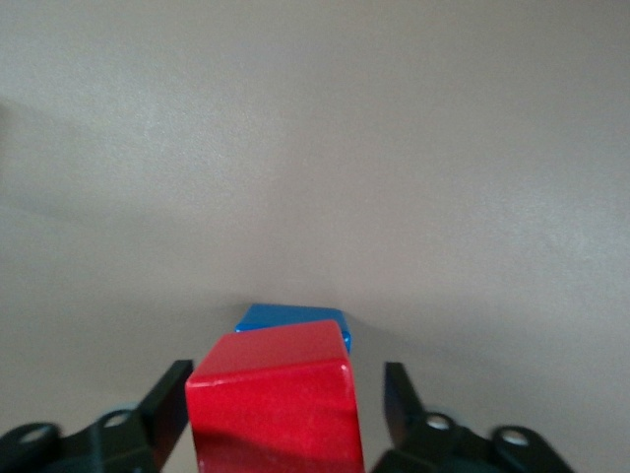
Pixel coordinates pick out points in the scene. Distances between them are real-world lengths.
Can you estimate how far the spot at pixel column 205, row 324 is from the spot at pixel column 324, row 39?
Answer:
approximately 16.8 cm
Can you estimate how far the spot at pixel column 143, row 236 is from the spot at pixel column 229, row 114?
Answer:
approximately 8.1 cm
Can you estimate how far the spot at pixel column 516, row 445 is from the spot at pixel column 614, row 435?
Answer:
approximately 17.6 cm
What is the distance between the camera and the spot at pixel column 205, row 324?
Answer:
approximately 20.8 cm
From where this photo was taken, how far away is the spot at pixel column 229, row 114?
Answer:
approximately 20.5 cm
Which of the two, the spot at pixel column 516, row 445 or the spot at pixel column 614, row 435, is further from the camera?
Answer:
the spot at pixel column 614, row 435
